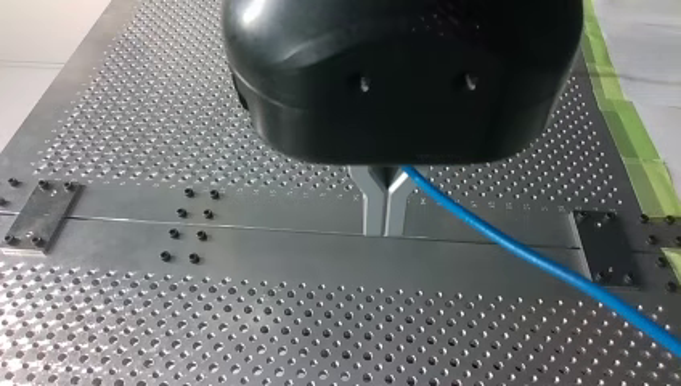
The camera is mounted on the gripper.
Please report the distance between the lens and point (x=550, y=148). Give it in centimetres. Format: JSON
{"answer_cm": 63.4}
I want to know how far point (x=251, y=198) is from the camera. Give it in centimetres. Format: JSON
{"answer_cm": 57.4}
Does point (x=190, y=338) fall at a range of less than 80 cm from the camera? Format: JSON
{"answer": true}
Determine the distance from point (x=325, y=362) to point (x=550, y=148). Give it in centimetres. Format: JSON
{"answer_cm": 40.3}
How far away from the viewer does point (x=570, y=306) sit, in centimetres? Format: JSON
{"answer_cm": 49.0}
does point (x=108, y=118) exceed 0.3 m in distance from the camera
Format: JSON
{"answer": true}
